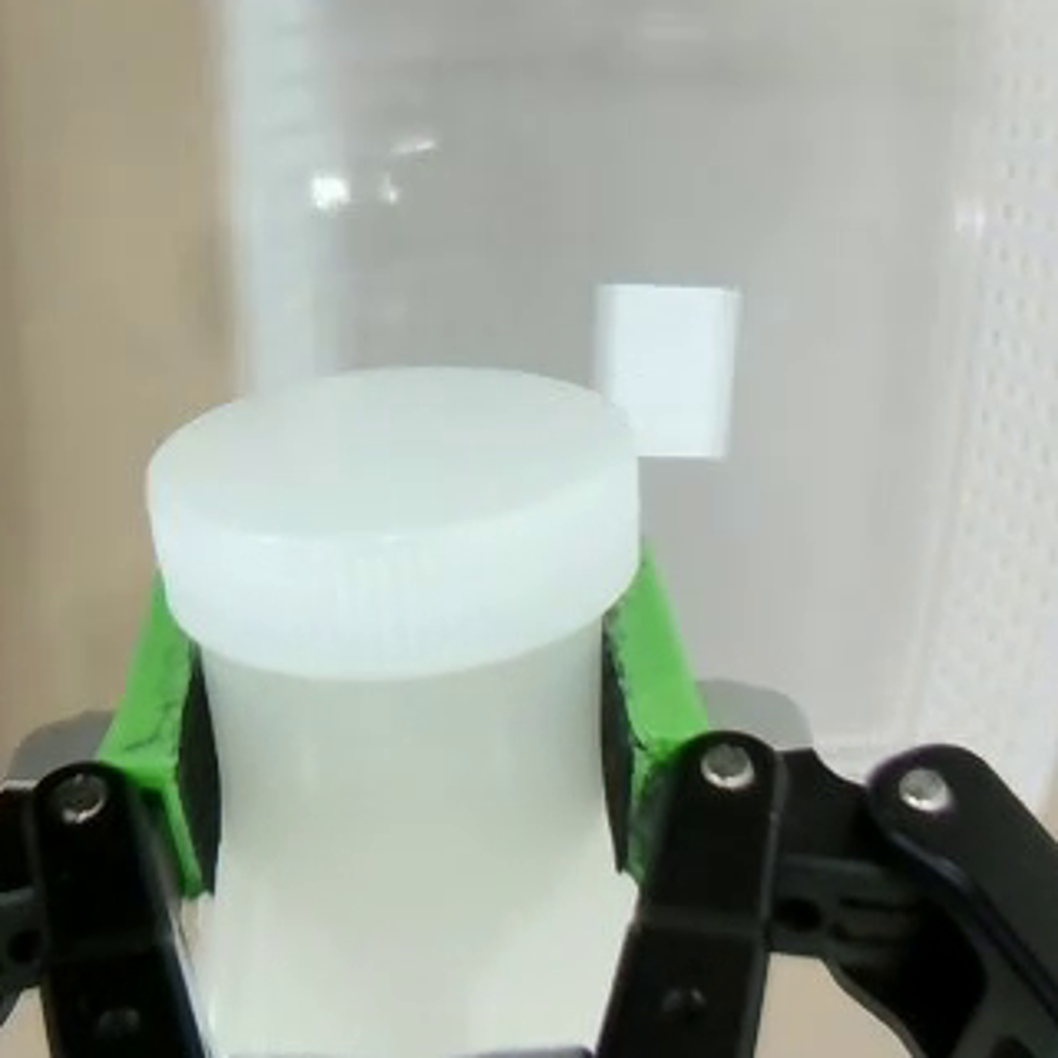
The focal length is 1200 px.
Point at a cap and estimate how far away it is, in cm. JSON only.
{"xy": [385, 520], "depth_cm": 11.5}
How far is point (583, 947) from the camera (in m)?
0.131
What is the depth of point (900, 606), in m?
0.352
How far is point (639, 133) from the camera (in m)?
0.320
